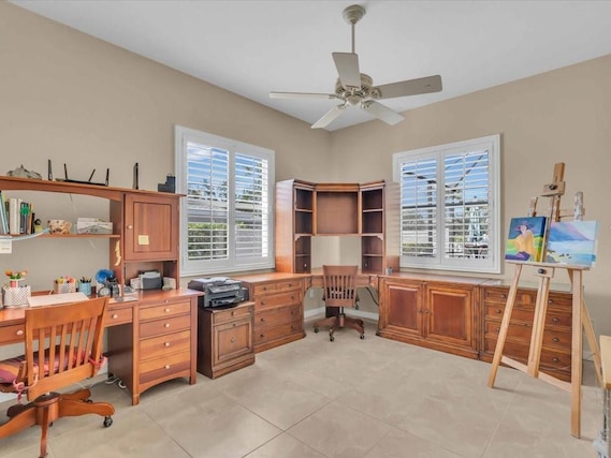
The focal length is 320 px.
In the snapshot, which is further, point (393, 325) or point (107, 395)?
point (393, 325)

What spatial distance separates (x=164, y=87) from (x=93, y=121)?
88cm

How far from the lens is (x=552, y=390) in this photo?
2.76 m

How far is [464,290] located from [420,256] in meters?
1.10

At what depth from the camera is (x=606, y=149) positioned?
3.27m

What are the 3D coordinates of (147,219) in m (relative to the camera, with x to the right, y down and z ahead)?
(-1.49, -0.09, 3.11)

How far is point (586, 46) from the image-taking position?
3.11 meters

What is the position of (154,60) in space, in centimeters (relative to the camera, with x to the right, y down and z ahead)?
(-165, -185, 360)

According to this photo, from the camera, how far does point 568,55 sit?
327 centimetres

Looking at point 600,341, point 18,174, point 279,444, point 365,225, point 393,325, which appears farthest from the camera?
point 365,225

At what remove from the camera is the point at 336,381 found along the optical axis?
303 centimetres

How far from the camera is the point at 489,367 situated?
10.9 feet

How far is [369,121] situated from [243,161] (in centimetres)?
225

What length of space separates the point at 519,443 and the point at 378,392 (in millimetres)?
1070

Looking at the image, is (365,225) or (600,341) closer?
(600,341)

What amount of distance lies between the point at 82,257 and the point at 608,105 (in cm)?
553

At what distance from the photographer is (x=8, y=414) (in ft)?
7.59

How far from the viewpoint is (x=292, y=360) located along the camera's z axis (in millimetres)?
3554

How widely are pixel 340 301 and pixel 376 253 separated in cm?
129

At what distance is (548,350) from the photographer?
121 inches

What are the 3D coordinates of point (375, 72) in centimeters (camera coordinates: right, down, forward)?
(82, -184, 373)

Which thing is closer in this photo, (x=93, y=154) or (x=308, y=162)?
(x=93, y=154)

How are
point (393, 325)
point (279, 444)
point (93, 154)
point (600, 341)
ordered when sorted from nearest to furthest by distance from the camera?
point (600, 341), point (279, 444), point (93, 154), point (393, 325)
